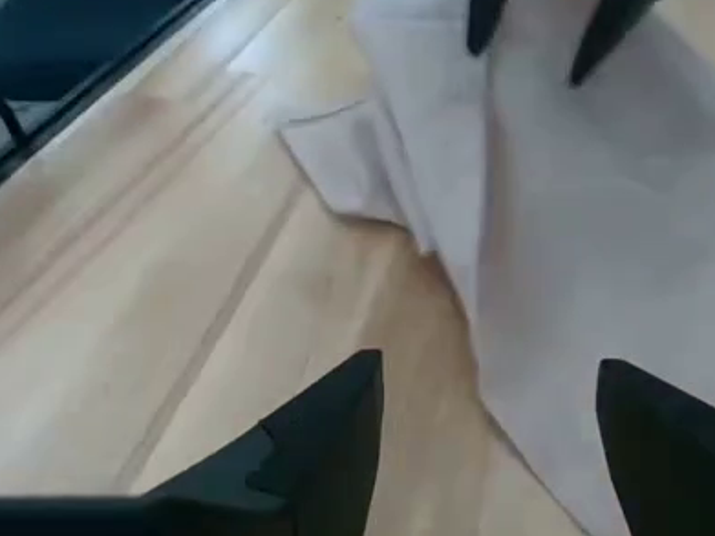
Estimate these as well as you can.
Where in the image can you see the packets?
not visible
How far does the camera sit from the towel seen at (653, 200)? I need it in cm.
23.0 cm
